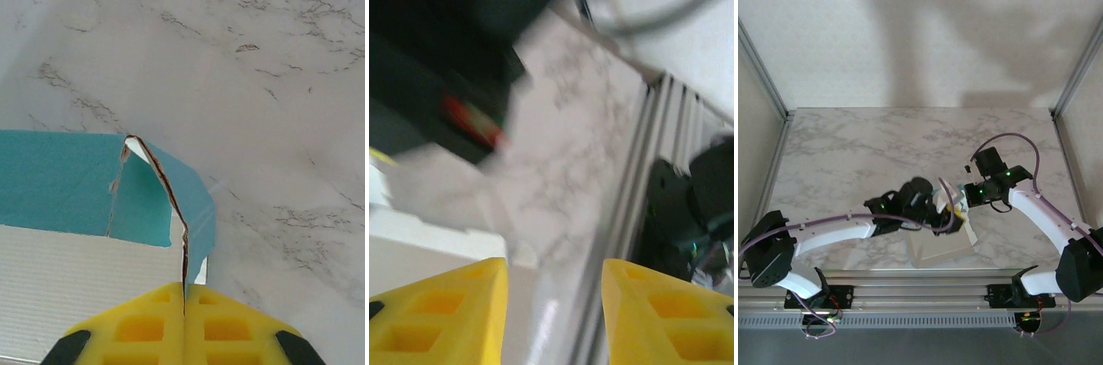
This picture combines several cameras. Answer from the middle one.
The camera is separated from the surface at (622, 161) by thirty-nine centimetres.
The camera is separated from the aluminium rail at (645, 167) by forty-one centimetres.
The camera is separated from the pale card at (379, 259) by twenty-three centimetres.
The camera is separated from the surface at (715, 130) by fifty-two centimetres.
The camera is separated from the surface at (409, 53) by seven centimetres.
The camera is separated from the surface at (714, 157) by twenty-six centimetres.
The vector from the pale card at (379, 259) to the aluminium rail at (645, 167) has a length of thirty-three centimetres.
The depth of the surface at (632, 228) is thirty-five centimetres.
